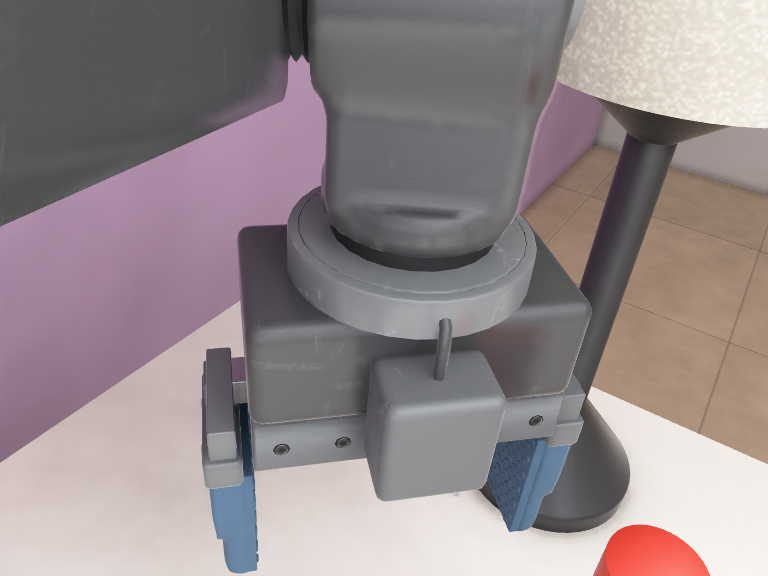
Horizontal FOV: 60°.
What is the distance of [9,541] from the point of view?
351 mm

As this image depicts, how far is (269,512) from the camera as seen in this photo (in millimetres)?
378

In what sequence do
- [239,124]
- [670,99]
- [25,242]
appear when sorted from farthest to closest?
[239,124] > [25,242] > [670,99]

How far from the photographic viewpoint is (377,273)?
166mm

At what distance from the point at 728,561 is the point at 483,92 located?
0.349m

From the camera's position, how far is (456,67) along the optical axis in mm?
137

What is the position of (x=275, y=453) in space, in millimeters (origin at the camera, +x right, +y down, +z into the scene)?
(-31, 47, 191)

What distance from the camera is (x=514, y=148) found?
0.153 metres

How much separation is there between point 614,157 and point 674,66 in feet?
9.144

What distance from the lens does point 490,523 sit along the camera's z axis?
0.383m

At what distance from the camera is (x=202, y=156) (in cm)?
90.4

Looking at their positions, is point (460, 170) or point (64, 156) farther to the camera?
point (460, 170)

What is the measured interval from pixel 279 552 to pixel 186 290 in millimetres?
677

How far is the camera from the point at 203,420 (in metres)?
0.211

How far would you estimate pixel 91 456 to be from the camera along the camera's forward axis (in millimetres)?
399

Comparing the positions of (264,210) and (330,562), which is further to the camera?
(264,210)

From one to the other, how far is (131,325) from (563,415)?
0.797 metres

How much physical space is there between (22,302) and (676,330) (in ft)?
5.414

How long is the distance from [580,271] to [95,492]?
6.110ft

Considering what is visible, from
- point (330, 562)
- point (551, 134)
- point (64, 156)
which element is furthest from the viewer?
point (551, 134)

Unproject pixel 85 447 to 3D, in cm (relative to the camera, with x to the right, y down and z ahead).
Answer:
(-18.1, 9.6, 40.4)

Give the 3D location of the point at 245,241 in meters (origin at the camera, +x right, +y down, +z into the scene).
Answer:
(-0.041, -0.014, 0.197)

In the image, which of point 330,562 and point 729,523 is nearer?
point 330,562
